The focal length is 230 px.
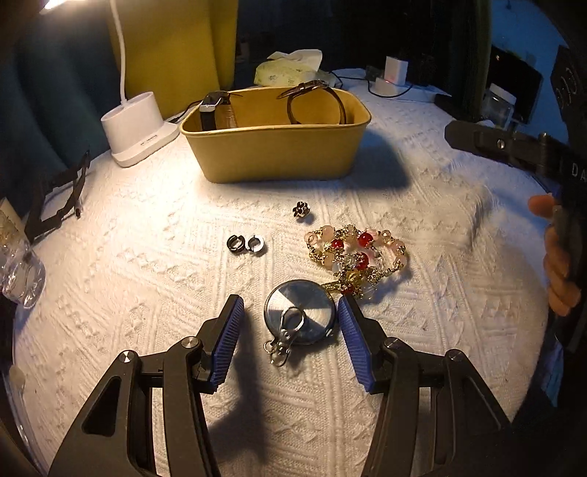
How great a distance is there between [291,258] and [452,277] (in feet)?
0.385

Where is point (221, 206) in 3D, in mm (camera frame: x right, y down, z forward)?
(-56, -27, 177)

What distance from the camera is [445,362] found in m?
0.062

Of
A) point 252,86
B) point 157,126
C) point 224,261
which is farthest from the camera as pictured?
point 252,86

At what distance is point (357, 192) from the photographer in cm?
18.3

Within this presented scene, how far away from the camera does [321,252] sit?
142mm

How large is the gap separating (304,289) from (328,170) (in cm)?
10.9

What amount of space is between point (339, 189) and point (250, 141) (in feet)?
0.273

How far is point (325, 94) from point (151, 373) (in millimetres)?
279

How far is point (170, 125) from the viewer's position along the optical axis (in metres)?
0.276

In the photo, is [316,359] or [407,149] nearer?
[316,359]

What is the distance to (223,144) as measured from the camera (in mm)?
158

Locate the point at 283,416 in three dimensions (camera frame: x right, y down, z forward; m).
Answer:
(-0.004, 0.089, 0.088)

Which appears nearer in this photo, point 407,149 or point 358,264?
point 358,264

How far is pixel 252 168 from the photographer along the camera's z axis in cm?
18.2

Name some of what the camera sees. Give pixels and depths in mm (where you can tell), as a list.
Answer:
- tan tub (275,147): 162 mm
- small flower ring (302,210)
- clasp (300,317): 110 mm

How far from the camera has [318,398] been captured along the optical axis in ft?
0.308

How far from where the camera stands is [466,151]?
0.319 ft
